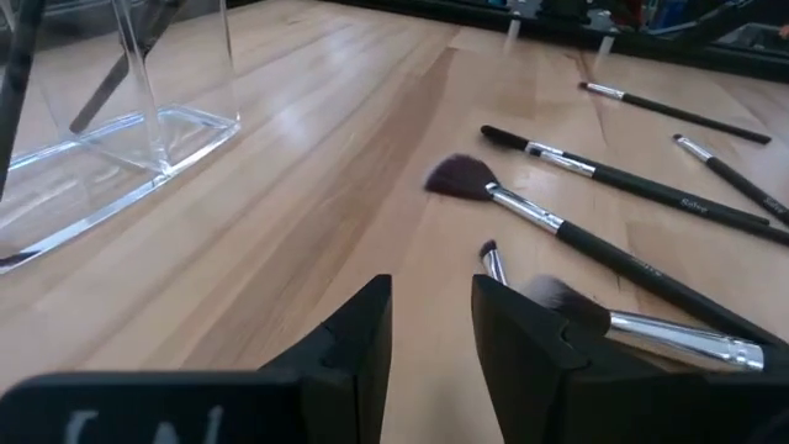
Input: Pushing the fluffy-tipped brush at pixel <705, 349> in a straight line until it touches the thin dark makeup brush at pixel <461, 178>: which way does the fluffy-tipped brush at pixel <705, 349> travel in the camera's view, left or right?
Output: left
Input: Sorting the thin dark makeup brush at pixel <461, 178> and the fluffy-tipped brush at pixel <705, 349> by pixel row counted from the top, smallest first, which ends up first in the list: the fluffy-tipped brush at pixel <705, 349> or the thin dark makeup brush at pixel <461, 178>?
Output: the thin dark makeup brush
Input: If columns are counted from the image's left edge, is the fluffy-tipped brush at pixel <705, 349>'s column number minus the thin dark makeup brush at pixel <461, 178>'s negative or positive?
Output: positive
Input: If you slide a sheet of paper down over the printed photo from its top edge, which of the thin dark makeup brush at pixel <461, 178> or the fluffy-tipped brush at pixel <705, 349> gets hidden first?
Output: the thin dark makeup brush
